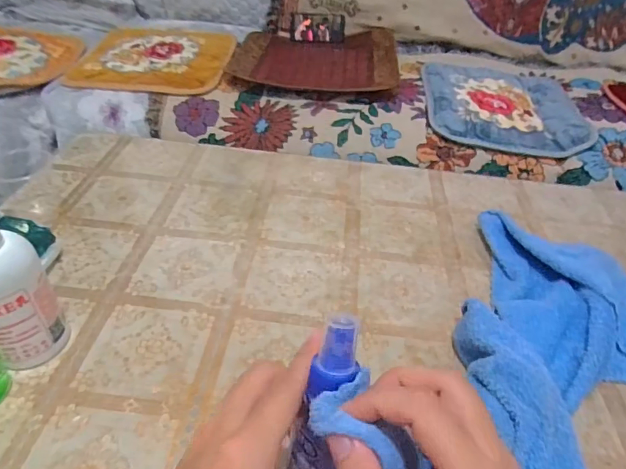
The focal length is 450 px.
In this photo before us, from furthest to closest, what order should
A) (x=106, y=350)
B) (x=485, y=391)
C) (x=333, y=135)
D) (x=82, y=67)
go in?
(x=82, y=67), (x=333, y=135), (x=106, y=350), (x=485, y=391)

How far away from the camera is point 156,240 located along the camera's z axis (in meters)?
0.526

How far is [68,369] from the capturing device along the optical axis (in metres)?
0.393

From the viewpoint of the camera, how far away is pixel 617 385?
1.353 ft

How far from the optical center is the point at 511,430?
327 mm

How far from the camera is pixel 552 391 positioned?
0.359m

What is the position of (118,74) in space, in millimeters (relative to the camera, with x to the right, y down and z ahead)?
(-463, -383, 1070)

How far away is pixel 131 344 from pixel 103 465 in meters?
0.108

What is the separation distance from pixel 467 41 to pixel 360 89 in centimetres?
42.7

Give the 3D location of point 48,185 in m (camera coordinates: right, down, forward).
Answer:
(-0.349, -0.064, 0.592)

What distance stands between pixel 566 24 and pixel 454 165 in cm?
60.6

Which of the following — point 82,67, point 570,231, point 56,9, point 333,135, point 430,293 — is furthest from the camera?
point 56,9

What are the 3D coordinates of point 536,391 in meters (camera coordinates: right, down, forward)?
(0.175, 0.123, 0.351)

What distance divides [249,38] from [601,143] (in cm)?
96.5

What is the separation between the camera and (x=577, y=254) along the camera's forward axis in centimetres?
49.4

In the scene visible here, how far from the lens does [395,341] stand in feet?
1.426

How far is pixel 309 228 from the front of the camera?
1.828ft

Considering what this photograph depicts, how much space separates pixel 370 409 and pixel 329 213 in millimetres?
385

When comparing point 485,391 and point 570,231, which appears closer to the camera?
point 485,391

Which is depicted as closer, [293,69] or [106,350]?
[106,350]

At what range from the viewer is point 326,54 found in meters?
1.226

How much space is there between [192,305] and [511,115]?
0.889 meters

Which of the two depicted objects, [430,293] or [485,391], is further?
[430,293]
